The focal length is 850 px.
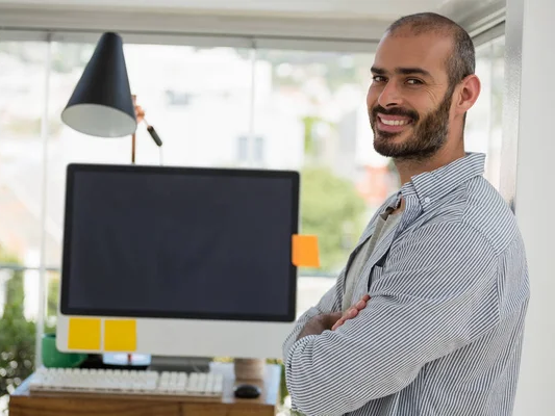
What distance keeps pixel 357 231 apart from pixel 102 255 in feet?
31.2

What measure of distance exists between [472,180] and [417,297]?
0.88 ft

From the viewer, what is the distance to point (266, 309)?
7.75 ft

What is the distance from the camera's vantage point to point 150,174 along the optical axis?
2.39m

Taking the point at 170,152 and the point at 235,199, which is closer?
the point at 235,199

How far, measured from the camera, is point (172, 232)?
238 cm

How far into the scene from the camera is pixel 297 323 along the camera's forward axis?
1.59 meters

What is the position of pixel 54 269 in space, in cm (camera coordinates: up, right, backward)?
(-30, -107, -413)

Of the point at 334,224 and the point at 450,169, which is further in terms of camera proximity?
the point at 334,224

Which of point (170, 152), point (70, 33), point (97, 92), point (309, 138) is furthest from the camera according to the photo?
point (309, 138)

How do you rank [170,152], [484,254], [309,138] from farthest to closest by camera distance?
[309,138], [170,152], [484,254]

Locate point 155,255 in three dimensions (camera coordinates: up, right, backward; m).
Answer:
(-0.13, -0.34, -2.37)

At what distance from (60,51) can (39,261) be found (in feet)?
3.17

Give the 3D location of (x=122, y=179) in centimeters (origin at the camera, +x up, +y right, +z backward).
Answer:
(8, -43, -239)

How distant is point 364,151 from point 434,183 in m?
8.75

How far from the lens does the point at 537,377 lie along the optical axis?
1.93 meters

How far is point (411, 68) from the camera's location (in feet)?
4.53

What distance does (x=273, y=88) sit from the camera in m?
8.69

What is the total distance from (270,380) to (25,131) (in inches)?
92.6

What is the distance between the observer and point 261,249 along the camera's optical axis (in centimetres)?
237

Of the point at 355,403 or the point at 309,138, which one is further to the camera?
the point at 309,138

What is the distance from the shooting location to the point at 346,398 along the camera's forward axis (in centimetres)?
124

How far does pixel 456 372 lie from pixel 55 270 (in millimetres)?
3173
